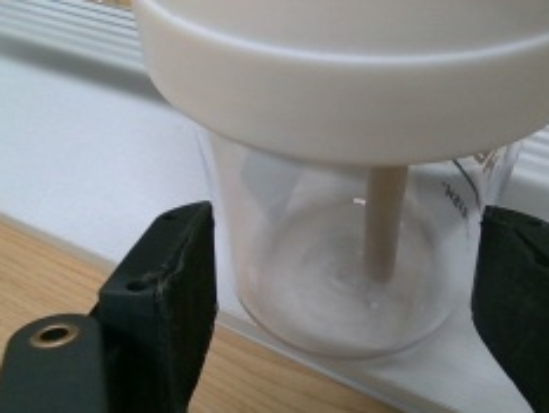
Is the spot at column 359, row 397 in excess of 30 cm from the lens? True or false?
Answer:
False
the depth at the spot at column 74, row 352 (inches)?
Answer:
2.5 in
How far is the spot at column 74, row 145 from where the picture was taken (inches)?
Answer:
8.9 in
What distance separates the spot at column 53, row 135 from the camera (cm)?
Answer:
23.0 cm
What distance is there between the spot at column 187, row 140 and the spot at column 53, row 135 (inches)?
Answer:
2.4 in
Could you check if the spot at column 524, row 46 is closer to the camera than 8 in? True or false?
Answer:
True
